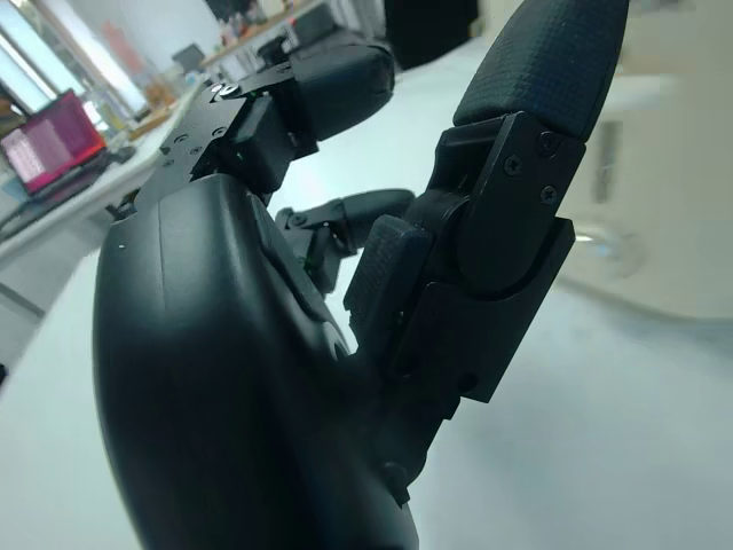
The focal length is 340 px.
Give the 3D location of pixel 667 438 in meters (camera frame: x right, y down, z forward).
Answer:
(0.122, 0.068, 0.131)

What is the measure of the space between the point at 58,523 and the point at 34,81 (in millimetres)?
3715

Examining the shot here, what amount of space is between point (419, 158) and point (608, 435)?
27.6 centimetres

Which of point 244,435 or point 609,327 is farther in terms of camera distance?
point 609,327

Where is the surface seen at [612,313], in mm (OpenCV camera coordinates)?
(126, 24, 168)

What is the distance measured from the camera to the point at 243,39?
2008 millimetres

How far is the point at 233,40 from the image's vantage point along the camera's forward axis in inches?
82.28

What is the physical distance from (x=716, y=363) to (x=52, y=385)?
0.608 m

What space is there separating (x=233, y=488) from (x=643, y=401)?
169mm

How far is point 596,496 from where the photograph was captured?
0.131 metres

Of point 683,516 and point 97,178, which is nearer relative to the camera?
point 683,516

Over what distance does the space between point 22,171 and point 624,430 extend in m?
1.726

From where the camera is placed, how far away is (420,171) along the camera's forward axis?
0.332 meters

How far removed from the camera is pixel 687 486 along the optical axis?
0.394 ft

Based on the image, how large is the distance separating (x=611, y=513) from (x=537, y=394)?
49 mm

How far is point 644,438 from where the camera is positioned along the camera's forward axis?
13.5 centimetres

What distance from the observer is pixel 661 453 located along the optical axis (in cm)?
13.0

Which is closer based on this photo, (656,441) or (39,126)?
(656,441)

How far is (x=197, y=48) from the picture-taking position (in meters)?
2.595

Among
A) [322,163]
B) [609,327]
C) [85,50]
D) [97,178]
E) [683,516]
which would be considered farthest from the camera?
[85,50]

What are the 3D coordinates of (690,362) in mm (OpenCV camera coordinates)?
(142, 41, 142)

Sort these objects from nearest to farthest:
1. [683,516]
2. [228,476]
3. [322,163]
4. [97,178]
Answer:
[228,476] < [683,516] < [322,163] < [97,178]

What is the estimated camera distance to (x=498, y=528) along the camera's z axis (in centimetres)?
13.7
